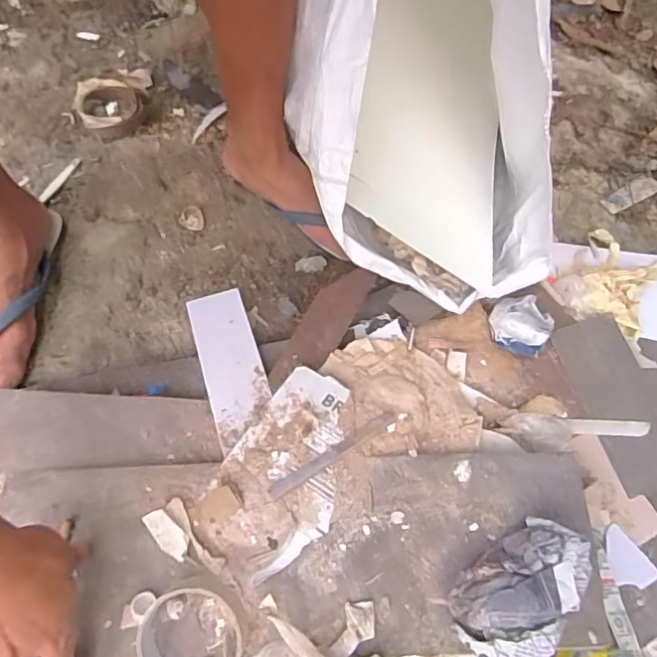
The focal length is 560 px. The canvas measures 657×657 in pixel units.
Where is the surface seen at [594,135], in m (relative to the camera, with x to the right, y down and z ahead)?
(0.421, -0.305, 0.846)

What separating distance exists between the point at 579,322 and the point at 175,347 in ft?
1.59

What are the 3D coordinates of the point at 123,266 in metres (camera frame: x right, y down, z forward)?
(-0.257, -0.079, 0.734)

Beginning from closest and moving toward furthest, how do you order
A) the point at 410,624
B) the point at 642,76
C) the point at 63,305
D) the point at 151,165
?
the point at 410,624
the point at 63,305
the point at 151,165
the point at 642,76

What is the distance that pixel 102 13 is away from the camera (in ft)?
3.32

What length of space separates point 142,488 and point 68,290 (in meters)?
0.29

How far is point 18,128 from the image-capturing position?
0.84m

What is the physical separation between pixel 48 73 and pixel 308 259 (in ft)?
1.76

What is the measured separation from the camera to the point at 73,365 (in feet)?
2.22

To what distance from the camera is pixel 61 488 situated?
22.36 inches

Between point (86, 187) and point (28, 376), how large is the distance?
0.940ft

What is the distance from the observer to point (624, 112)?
0.87m

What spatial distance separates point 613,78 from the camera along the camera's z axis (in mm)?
925

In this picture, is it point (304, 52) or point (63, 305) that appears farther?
point (63, 305)

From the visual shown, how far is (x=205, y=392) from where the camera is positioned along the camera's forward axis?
621 millimetres

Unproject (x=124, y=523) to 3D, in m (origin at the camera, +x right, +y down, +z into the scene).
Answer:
(-0.187, 0.180, 0.548)

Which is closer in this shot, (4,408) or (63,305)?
(4,408)

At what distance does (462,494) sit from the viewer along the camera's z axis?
1.734 feet

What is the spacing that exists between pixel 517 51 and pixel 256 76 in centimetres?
28.1

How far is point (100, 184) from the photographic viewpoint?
31.54 inches

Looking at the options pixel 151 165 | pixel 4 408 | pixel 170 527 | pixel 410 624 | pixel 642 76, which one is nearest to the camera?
pixel 410 624

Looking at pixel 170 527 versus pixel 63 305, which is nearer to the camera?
pixel 170 527

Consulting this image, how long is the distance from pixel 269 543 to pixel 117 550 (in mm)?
140
